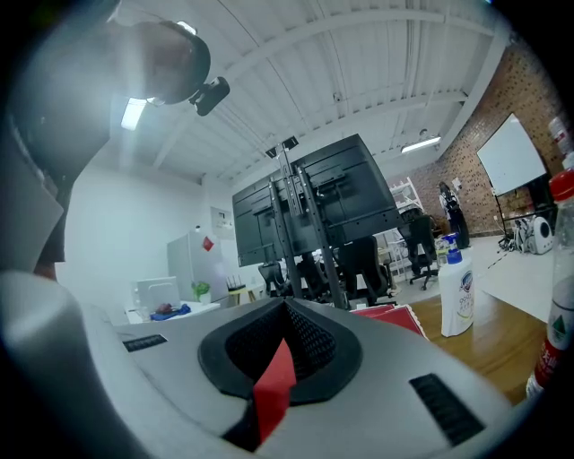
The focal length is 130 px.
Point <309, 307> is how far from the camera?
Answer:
0.09 metres.
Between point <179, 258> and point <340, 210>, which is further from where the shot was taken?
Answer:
Point <179, 258>.
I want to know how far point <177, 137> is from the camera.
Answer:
1.35 metres.
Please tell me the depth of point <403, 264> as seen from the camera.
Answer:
2.17 metres.
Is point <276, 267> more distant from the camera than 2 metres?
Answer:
Yes.
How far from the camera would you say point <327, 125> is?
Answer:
2.08 metres.
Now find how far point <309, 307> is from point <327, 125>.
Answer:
2.90 metres.
